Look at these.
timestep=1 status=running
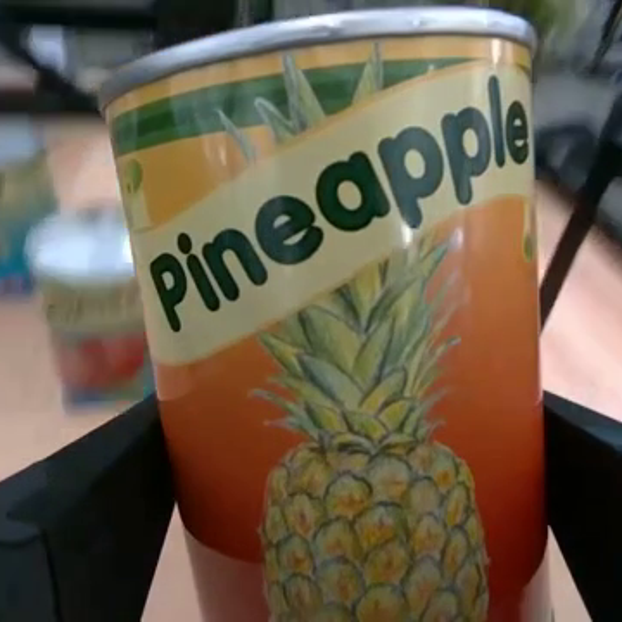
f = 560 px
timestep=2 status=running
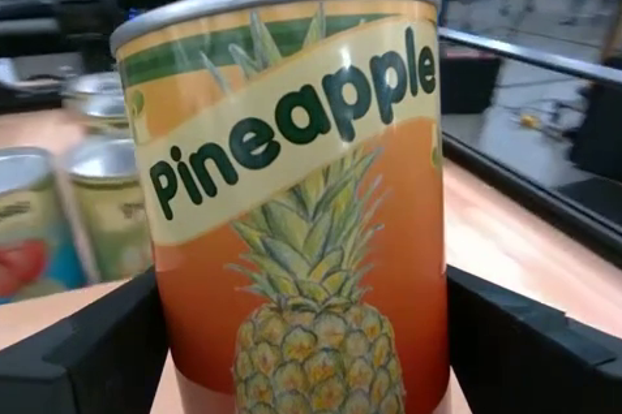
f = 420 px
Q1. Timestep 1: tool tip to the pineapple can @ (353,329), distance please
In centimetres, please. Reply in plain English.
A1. That's about 4cm.

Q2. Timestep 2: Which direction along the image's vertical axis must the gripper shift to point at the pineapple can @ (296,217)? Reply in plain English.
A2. Up, in the image.

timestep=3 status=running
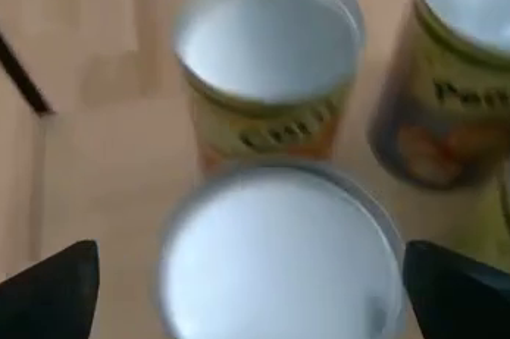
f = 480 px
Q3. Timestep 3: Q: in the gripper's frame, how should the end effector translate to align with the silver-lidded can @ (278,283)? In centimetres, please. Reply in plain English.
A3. Move the gripper 1cm to the right and 2cm down.

